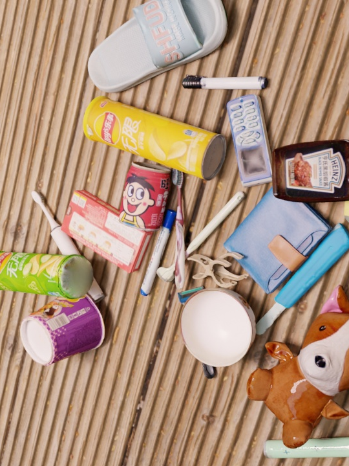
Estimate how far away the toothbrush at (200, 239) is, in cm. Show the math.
Edge pixels: (245, 194), (160, 279)
Physical size across the line of sight ≈ 17.9 cm
Size in the image = √((245 - 160)² + (279 - 194)²) = 120 px
Focal length ≈ 590 px
Distance = focal length · physical size / size in the image = 590 · 17.9 / 120 = 88.0 cm
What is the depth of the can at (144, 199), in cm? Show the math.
Edge pixels: (152, 163), (138, 228)
Physical size across the line of sight ≈ 10.0 cm
Size in the image = √((152 - 138)² + (228 - 163)²) = 66 px
Distance = focal length · physical size / size in the image = 590 · 10.0 / 66 = 89.4 cm
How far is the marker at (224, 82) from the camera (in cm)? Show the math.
Edge pixels: (182, 82), (267, 83)
Physical size across the line of sight ≈ 12.2 cm
Size in the image = √((267 - 182)² + (83 - 82)²) = 85 px
Distance = focal length · physical size / size in the image = 590 · 12.2 / 85 = 84.7 cm
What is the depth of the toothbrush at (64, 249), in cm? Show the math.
Edge pixels: (33, 190), (99, 300)
Physical size across the line of sight ≈ 21.6 cm
Size in the image = √((99 - 33)² + (300 - 190)²) = 128 px
Distance = focal length · physical size / size in the image = 590 · 21.6 / 128 = 99.6 cm
